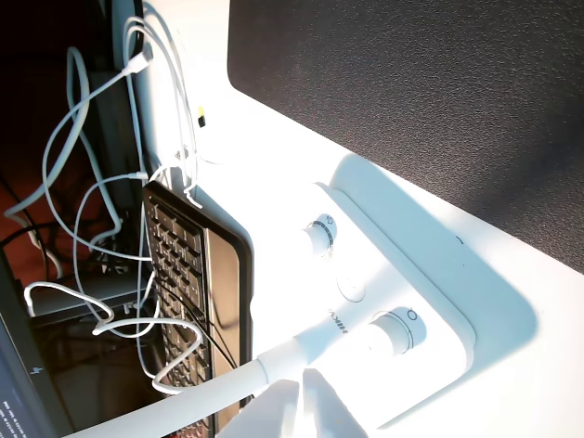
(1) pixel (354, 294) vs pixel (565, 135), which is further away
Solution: pixel (354, 294)
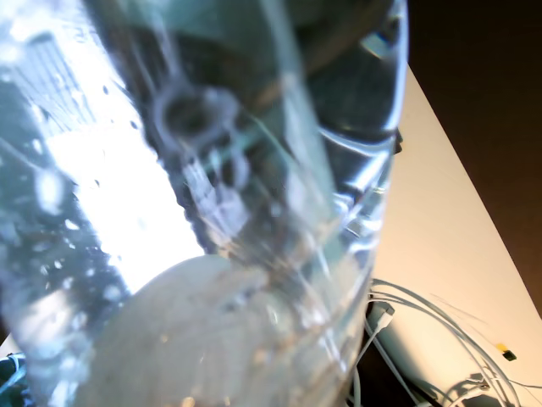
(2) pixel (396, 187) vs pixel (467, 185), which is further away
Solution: pixel (396, 187)
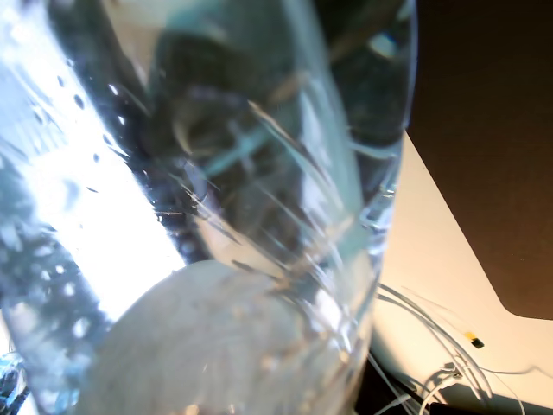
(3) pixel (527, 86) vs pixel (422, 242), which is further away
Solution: pixel (422, 242)
